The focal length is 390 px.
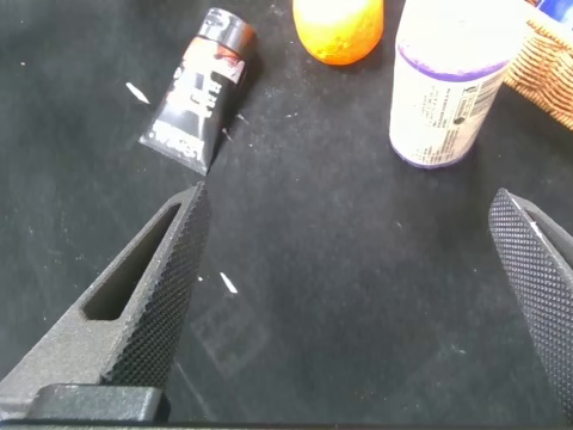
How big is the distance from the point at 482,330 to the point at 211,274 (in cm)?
19.9

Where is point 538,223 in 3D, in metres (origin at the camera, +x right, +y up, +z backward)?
(0.069, -0.002, -0.100)

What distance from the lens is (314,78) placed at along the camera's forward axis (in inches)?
13.36

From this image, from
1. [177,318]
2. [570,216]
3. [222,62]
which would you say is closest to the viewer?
[177,318]

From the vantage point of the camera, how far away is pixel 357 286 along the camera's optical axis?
0.275 meters

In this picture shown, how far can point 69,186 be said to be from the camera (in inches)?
14.37

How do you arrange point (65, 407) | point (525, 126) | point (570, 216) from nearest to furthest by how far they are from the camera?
1. point (65, 407)
2. point (570, 216)
3. point (525, 126)

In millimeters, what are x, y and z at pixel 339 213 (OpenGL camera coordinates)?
(41, 1, -295)

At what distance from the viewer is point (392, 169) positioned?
0.296m

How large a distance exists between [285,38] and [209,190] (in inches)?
6.26

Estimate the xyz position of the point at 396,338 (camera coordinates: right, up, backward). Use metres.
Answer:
(0.075, -0.084, -0.257)

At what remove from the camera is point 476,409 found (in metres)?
0.232

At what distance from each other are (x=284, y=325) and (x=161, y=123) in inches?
8.00

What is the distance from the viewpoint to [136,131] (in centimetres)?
36.7

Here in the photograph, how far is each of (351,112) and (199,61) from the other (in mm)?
131

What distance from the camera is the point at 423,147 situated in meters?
0.262

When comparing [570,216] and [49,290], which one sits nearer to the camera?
[570,216]

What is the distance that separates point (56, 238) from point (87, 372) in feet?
1.065

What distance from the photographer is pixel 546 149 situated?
0.889ft

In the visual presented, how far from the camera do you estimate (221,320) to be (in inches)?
11.50

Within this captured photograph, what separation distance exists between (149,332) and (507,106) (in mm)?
307

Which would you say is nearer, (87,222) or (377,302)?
(377,302)
